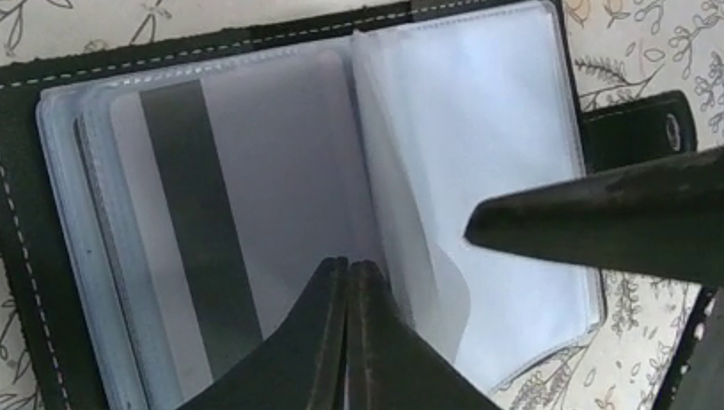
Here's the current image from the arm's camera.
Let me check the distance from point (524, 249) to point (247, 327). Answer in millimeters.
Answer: about 60 millimeters
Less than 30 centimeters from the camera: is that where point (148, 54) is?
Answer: yes
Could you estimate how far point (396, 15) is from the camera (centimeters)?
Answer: about 18.4 centimeters
